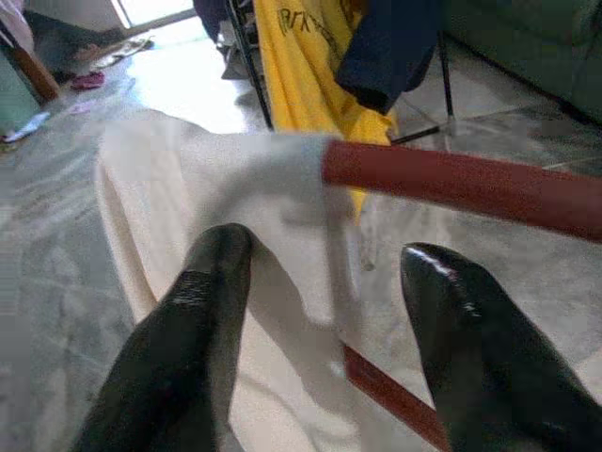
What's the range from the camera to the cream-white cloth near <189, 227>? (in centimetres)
I'd say 11.2cm.
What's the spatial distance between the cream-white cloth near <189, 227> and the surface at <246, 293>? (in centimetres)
3.5cm or so.
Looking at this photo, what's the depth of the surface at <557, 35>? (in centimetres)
Approximately 103.9cm.
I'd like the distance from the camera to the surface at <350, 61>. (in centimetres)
Somewhere near 48.2cm.
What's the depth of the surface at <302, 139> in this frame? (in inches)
The surface at <302, 139> sits about 3.1in away.
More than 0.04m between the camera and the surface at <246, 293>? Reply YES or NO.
YES
